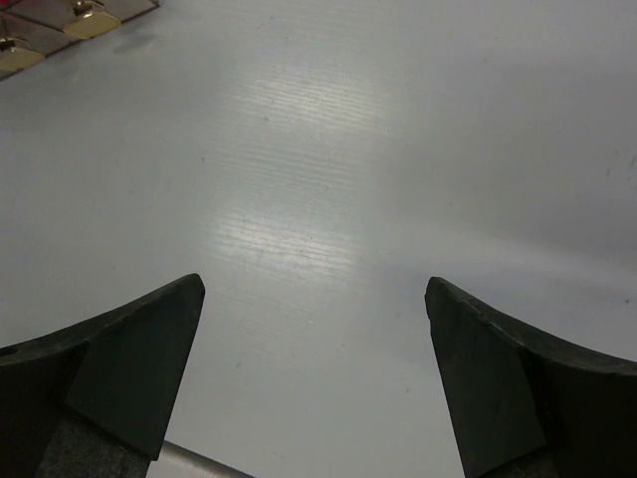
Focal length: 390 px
the bins @ (81,15) side relative to gripper (left/right): left
end effector approach distance the bins @ (81,15) (centimetres): 21.9
